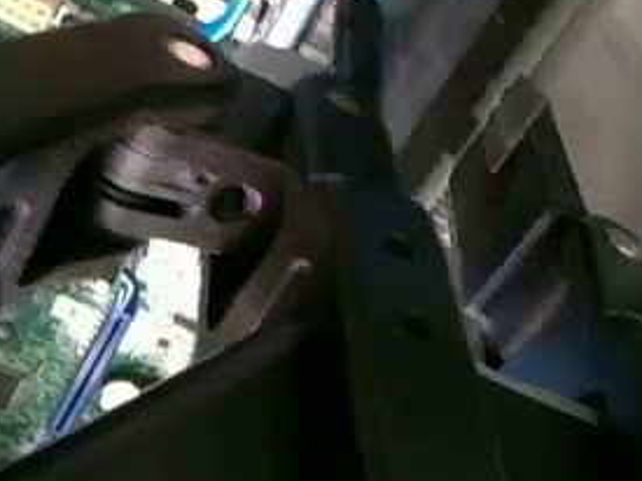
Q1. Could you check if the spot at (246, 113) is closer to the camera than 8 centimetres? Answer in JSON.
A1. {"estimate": false}

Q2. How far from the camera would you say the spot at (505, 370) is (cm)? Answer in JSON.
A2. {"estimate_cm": 12.8}

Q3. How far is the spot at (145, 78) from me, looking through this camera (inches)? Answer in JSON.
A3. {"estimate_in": 3.9}

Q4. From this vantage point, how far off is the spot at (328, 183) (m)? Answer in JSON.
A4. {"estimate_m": 0.097}

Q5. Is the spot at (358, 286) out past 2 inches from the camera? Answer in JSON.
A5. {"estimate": true}

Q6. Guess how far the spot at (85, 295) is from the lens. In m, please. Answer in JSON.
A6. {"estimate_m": 0.372}

